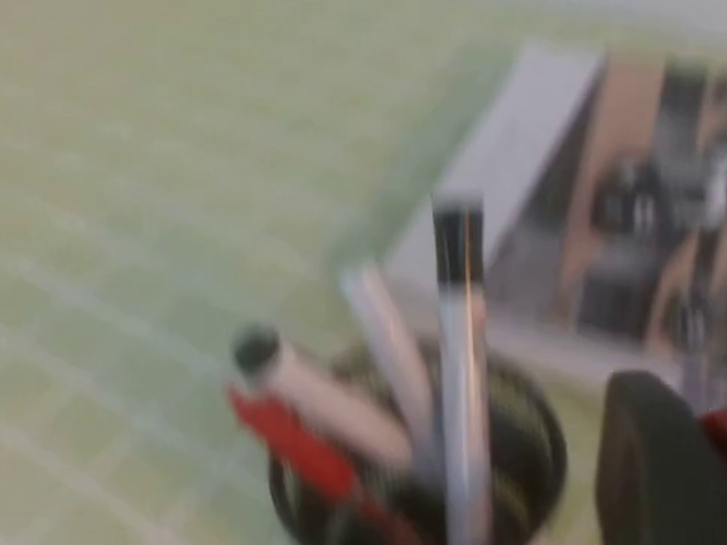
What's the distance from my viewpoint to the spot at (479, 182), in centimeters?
48.4 centimeters.
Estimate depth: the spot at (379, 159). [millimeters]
526 millimeters.
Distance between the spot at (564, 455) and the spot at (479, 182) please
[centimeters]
22.9 centimeters.
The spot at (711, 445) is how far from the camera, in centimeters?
9.2 centimeters.
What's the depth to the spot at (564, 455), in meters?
0.280 meters.
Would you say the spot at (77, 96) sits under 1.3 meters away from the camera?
Yes.
